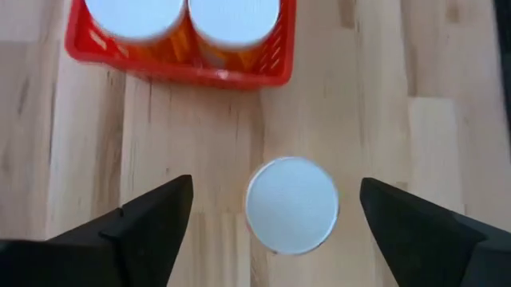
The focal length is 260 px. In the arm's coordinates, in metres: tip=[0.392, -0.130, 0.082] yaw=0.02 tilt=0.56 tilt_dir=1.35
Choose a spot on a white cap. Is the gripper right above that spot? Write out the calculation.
White cap: pixel (291, 205)
Going straight down, the gripper lands at: (275, 191)
Gap right in the picture ≈ 0.008 m
Gap up in the picture ≈ -0.007 m
Picture right, in the arm's axes = (cos(yaw), sin(yaw)) = (cos(0.02), sin(0.02)) = (1.000, 0.020)
Picture up, in the arm's axes = (-sin(yaw), cos(yaw)) = (-0.020, 1.000)
Move = gap right × picture right + gap up × picture up = 0.008 × (1.000, 0.020) + (-0.007) × (-0.020, 1.000) = (0.008, -0.007) m
New position = tip + move = (0.392, -0.130) + (0.008, -0.007) = (0.400, -0.137) m
Length of the move = √(0.008² + (-0.007)²) = 0.011 m
Lined up (within 0.02 m)? 0.011 < 0.02, so yes
